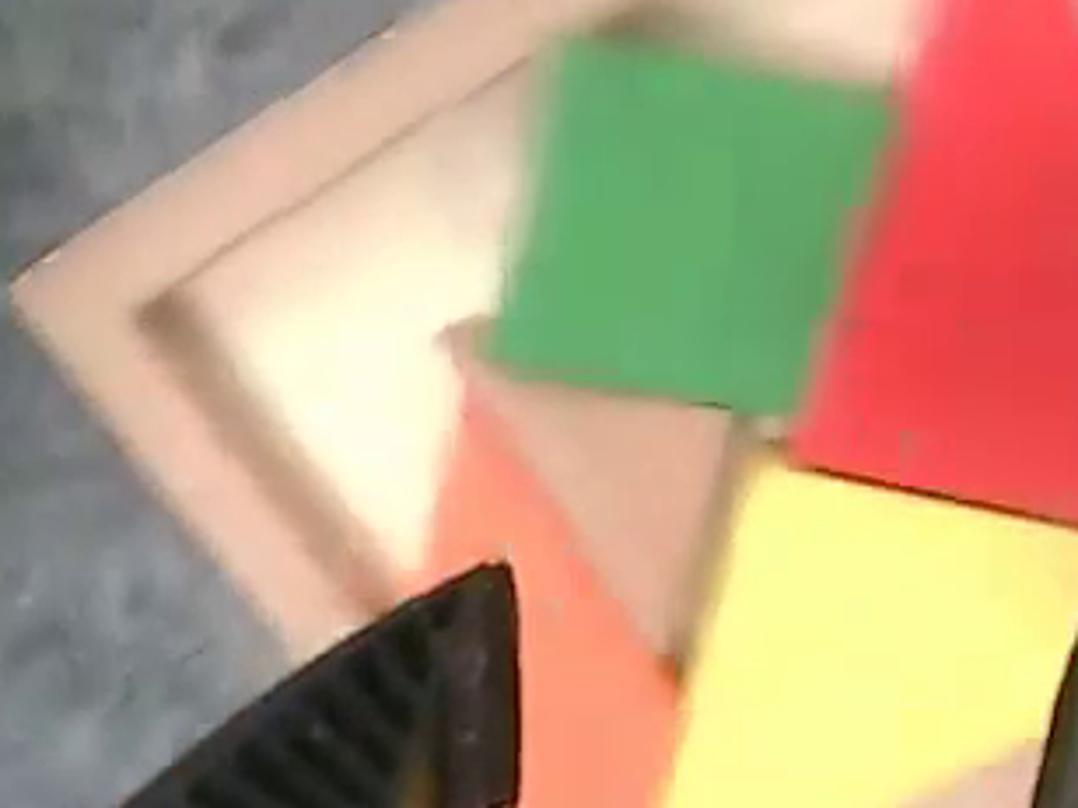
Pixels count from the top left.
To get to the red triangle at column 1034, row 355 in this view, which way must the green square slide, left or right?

right

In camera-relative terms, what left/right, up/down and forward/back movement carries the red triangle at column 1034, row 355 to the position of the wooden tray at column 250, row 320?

left 8.8 centimetres, up 0.4 centimetres, forward 0.7 centimetres

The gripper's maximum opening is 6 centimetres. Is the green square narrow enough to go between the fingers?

yes

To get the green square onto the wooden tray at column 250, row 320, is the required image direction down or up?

down

